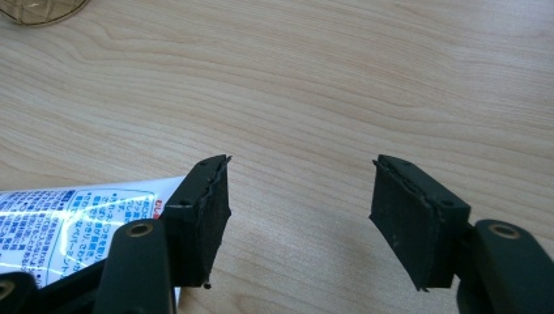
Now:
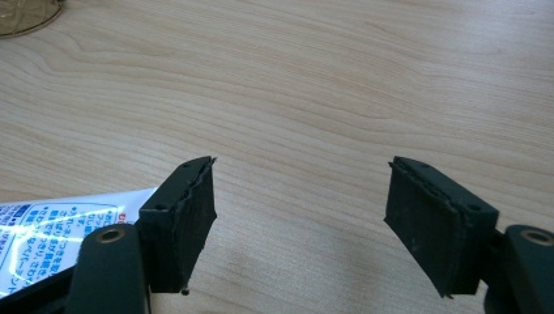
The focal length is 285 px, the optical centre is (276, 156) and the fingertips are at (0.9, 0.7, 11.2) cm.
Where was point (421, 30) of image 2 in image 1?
[456, 12]
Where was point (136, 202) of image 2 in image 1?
[168, 190]
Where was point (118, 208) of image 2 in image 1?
[154, 195]
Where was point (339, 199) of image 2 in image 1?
[368, 189]
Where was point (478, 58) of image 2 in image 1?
[519, 41]
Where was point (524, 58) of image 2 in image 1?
out of view
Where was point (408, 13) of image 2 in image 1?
out of view
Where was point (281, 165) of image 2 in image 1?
[311, 154]
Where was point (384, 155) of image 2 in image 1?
[416, 144]
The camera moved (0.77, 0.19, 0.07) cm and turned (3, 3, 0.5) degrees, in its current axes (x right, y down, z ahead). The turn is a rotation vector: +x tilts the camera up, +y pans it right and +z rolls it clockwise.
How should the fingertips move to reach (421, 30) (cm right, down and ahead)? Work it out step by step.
Match in image 1: (456, 12)
Lens distortion: small
Corrected for the turn = (456, 12) rotated by (-3, -3, -0.5) degrees = (431, 33)
Shift in x = 431 - 421 = 10 px
Pixels from centre = 431 - 276 = 155 px
Depth = (focal length * move right - pixels from centre * move ahead) / shift = (285 * 0.77 - 155 * 0.07) / 10 = (219.45 - 10.85) / 10 = 208.6 / 10 = 20.9 cm
Right of the camera: about 10.8 cm
Down from the camera: about -9.3 cm
From the fingertips = (right, down, depth) - fingertips = (10.8, -9.3, 20.9) - (0.9, 0.7, 11.2) = (9.9, -10.0, 9.7) cm
Between the fingers? no
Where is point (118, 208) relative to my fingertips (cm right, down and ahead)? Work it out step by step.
Match in image 1: (154, 195)
Lens distortion: small, but the parallax is too slight for a reliable depth
Depth by eye: about 12.4 cm
Right of the camera = (x - centre x) * depth / focal length = (118 - 276) * 12.4 / 285 = -6.9 cm
Down from the camera = (y - centre y) * depth / focal length = (208 - 156) * 12.4 / 285 = 2.3 cm
From the fingertips = (right, down, depth) - fingertips = (-6.9, 2.3, 12.4) - (0.9, 0.7, 11.2) = (-7.8, 1.6, 1.2) cm
Between the fingers? no
